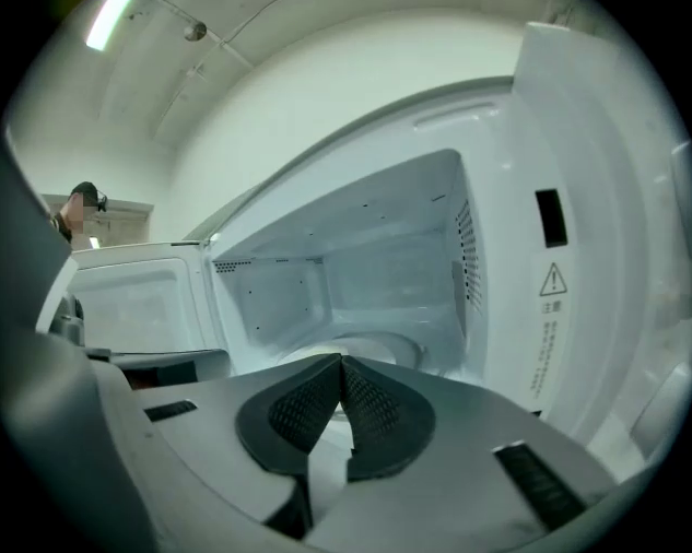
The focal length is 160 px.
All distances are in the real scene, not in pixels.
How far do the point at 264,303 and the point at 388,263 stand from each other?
26.3 cm

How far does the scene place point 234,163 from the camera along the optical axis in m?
0.865

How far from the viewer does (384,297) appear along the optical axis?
367mm

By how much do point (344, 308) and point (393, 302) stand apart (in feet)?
0.424

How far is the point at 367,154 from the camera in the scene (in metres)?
0.071

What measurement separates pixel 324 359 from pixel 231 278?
0.696ft

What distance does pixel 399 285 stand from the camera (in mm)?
346

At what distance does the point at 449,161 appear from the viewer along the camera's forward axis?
6.1 centimetres

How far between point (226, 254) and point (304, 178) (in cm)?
15.6

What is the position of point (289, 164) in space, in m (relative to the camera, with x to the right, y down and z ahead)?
(-0.038, -0.075, 0.095)

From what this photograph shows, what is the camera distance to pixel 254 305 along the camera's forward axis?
0.262 meters

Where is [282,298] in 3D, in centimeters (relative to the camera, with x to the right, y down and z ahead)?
(-13.1, 4.6, 32.7)

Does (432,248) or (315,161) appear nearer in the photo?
(315,161)

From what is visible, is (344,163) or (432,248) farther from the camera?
(432,248)

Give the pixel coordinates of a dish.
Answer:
[375,349]

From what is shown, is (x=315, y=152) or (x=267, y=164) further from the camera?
(x=267, y=164)

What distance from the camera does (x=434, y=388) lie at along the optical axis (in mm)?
62

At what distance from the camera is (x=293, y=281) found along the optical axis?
1.168 ft
